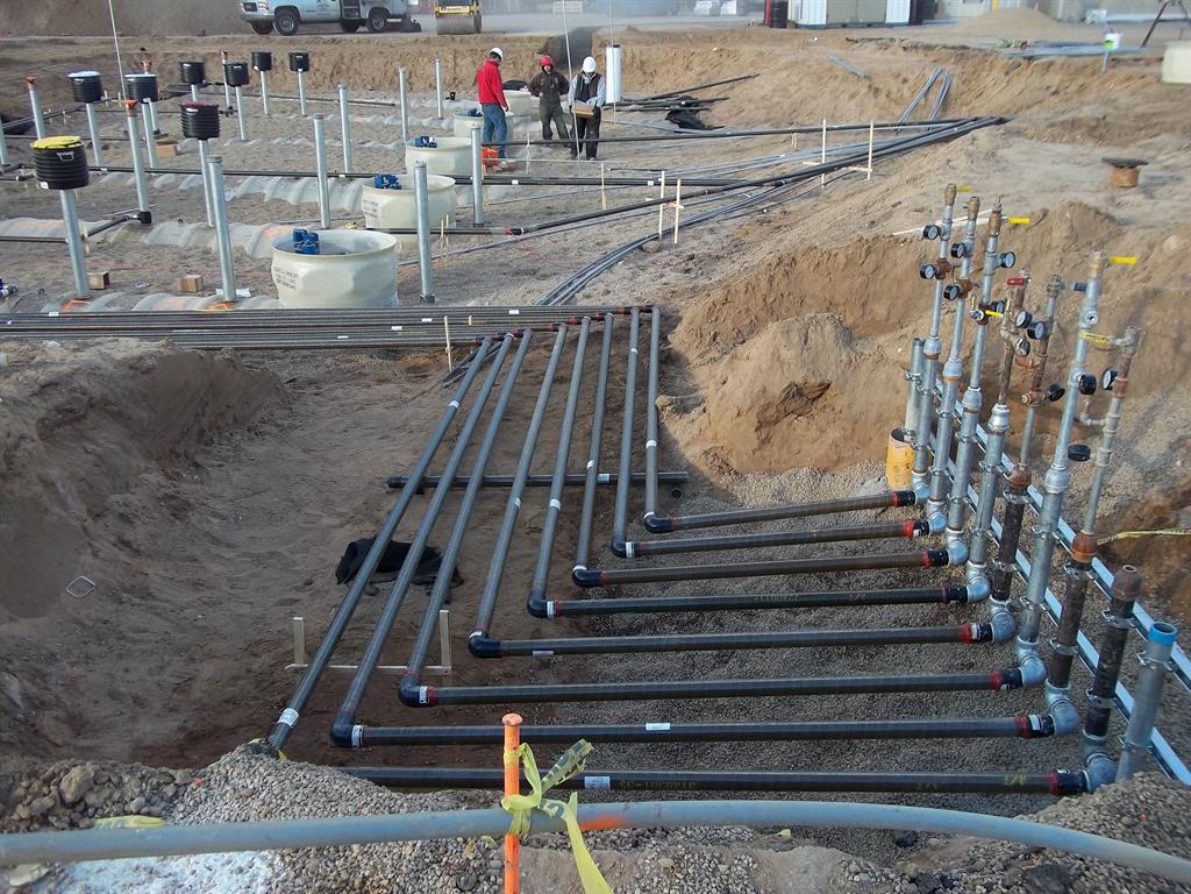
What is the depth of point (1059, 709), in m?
3.543
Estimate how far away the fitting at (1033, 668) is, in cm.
384.6
